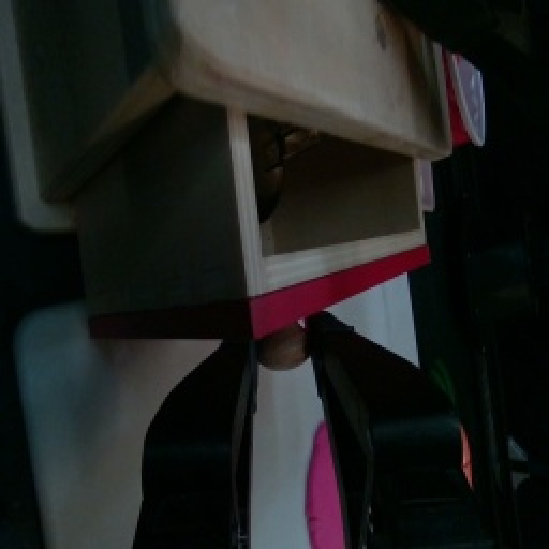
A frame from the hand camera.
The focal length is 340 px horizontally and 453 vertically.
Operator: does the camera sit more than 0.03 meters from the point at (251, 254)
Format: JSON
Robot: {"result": true}
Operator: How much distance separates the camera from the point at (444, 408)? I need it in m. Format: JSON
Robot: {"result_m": 0.075}
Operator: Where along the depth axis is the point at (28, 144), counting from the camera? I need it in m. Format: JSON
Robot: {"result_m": 0.127}
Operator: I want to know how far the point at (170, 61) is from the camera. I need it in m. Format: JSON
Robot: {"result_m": 0.061}
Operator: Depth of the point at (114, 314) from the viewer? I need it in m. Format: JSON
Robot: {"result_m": 0.126}
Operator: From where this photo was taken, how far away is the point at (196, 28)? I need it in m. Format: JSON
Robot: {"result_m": 0.061}
